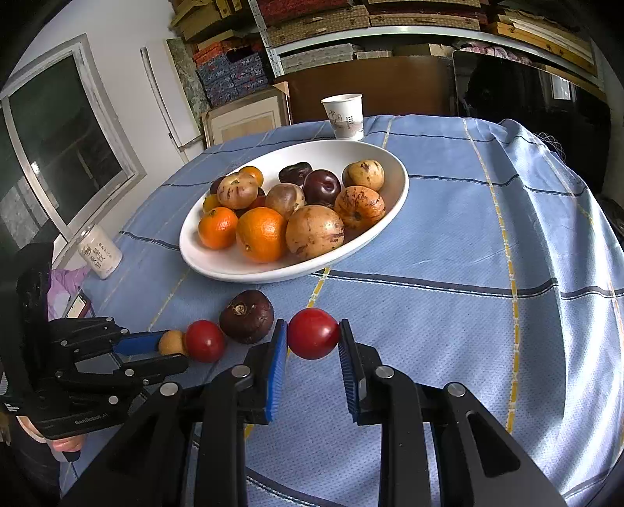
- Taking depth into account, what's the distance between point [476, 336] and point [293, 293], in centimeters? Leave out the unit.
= 14.3
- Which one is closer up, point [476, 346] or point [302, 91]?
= point [476, 346]
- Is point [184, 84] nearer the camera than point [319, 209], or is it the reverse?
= point [319, 209]
